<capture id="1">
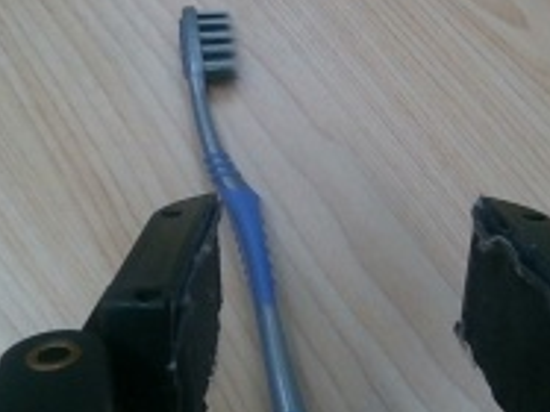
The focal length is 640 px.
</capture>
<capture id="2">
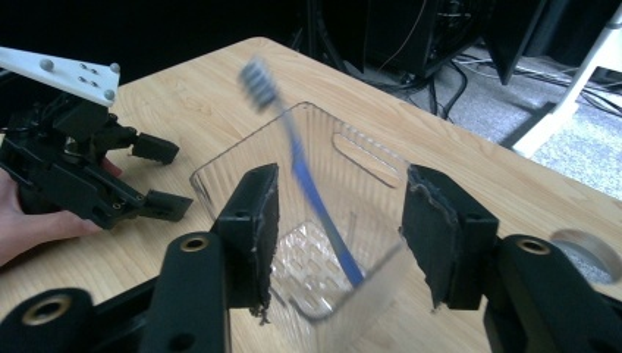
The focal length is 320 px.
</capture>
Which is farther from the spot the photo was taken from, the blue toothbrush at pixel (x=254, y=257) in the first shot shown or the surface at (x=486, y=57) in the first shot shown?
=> The surface at (x=486, y=57) in the first shot shown
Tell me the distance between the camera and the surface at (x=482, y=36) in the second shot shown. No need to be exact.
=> 168 cm
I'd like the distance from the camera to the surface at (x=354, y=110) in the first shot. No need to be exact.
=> 22 cm
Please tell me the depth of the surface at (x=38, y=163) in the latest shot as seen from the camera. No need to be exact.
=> 21 cm
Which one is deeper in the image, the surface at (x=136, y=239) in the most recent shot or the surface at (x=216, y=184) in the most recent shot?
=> The surface at (x=136, y=239) in the most recent shot
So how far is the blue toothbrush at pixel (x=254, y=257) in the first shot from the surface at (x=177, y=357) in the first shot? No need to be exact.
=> 11 cm
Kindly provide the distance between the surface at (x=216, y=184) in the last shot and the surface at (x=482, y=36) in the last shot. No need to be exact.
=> 193 cm
